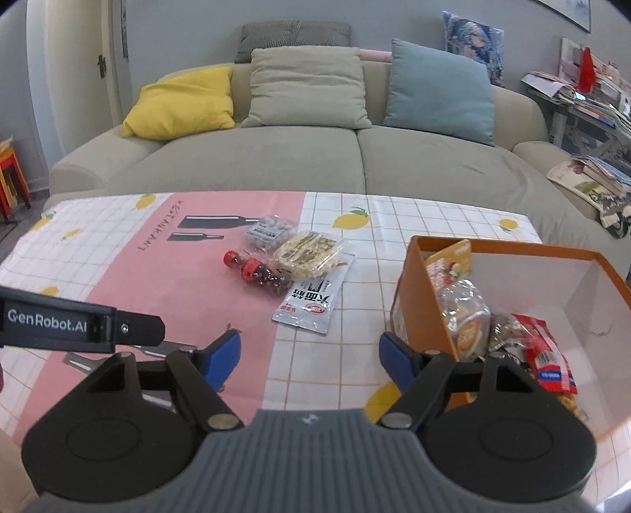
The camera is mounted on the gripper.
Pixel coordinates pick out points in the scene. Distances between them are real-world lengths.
The distance separating the point at (419, 347) and the point at (383, 212) is roughly 339 mm.
The camera's distance to the point at (417, 93) is greater than its distance to the point at (195, 339) by 612 mm.
The camera sees the point at (383, 212) at a depth of 510 mm.
